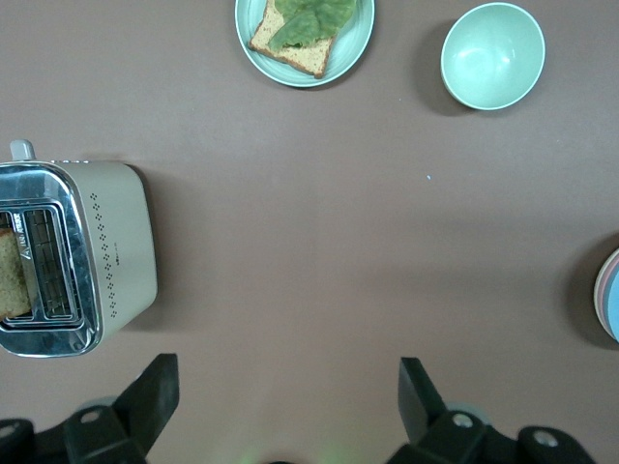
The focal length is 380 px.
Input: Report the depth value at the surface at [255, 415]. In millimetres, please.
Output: About 675 mm.
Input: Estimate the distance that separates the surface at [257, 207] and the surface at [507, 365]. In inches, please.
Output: About 19.6 in.
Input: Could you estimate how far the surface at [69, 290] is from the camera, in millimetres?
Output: About 463 mm.
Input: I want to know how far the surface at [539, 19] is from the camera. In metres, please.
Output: About 0.534 m.
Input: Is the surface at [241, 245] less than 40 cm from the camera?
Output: No.
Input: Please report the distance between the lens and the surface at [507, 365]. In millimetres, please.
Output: About 631 mm.
